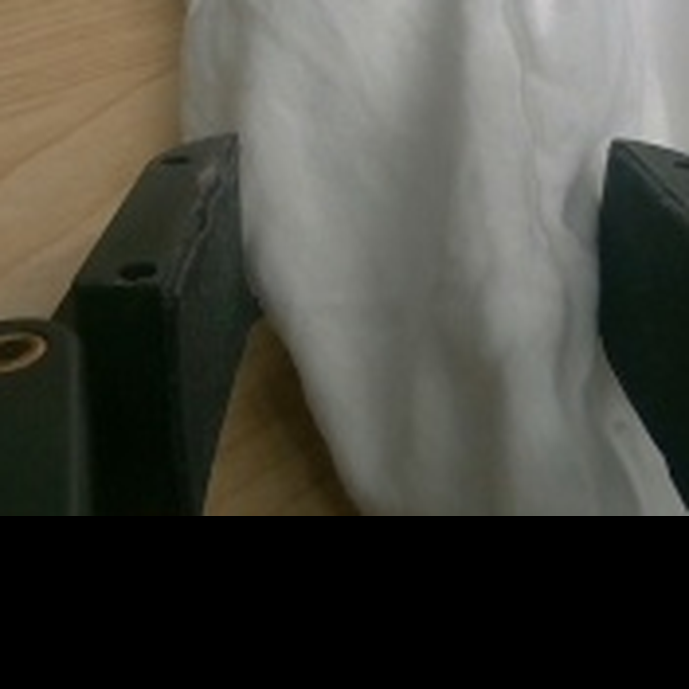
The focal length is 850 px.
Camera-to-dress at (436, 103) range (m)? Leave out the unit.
0.105

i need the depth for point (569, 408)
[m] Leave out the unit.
0.094

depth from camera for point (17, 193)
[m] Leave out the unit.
0.129

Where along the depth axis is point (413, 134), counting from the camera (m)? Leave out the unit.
0.105

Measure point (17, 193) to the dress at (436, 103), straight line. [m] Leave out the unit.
0.067

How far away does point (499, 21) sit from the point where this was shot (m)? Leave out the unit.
0.112

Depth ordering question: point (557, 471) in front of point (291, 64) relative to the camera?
Yes.

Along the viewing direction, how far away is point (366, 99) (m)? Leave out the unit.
0.110

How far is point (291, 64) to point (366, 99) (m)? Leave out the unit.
0.012

